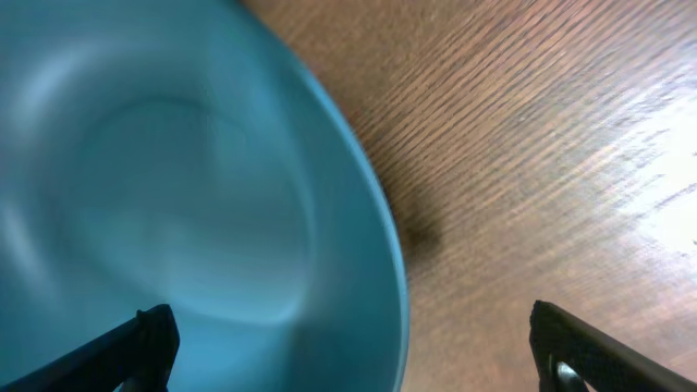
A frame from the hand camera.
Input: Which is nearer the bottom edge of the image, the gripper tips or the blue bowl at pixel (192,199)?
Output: the gripper tips
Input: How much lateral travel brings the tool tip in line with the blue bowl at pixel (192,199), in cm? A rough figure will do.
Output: left 7
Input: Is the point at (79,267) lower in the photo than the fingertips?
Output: no
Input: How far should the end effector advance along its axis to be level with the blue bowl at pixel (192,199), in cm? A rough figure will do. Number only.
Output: 7
